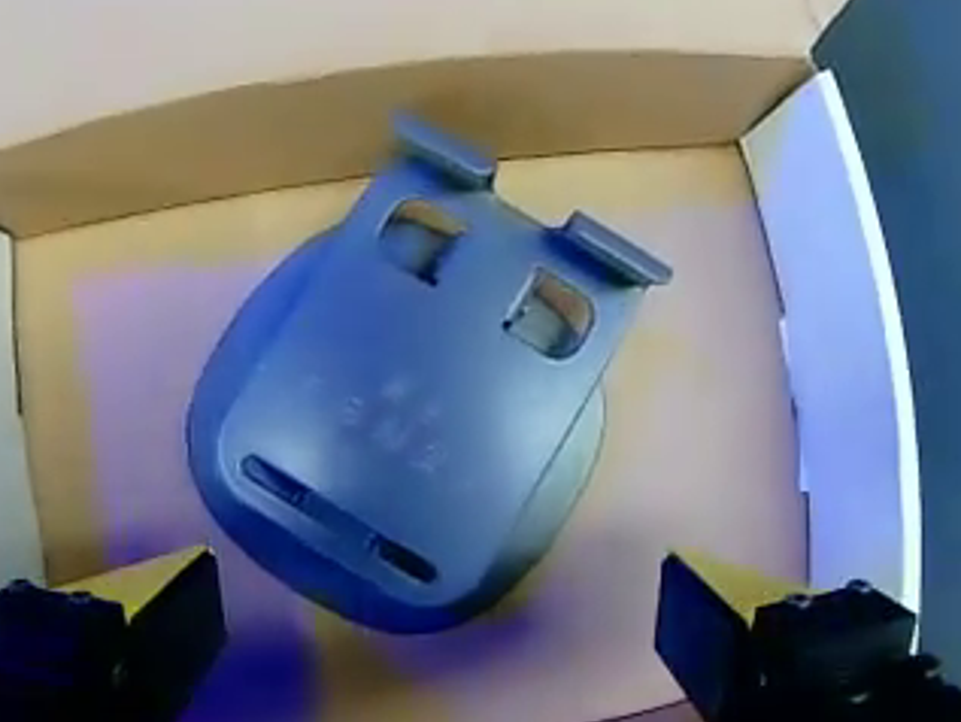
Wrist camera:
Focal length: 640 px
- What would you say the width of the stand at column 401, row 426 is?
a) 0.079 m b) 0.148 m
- a
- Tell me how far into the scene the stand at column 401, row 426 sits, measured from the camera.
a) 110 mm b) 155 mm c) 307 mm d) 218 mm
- a
